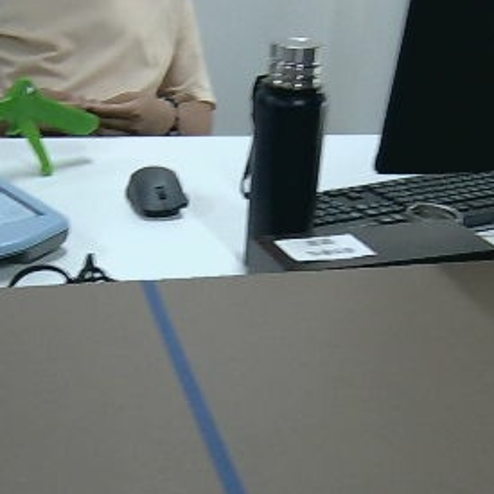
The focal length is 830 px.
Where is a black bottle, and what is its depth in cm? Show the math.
Pixel: (290, 103)
Edge pixels: (251, 150), (319, 155)
Size in pixels = √((319 - 251)² + (155 - 150)²) = 68 px
Physical size ≈ 6.5 cm
Distance from the camera = focal length × physical size / size in pixels = 830 × 6.5 / 68 = 79.3 cm
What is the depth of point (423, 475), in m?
0.430
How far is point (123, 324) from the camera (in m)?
0.543
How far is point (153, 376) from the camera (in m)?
0.493
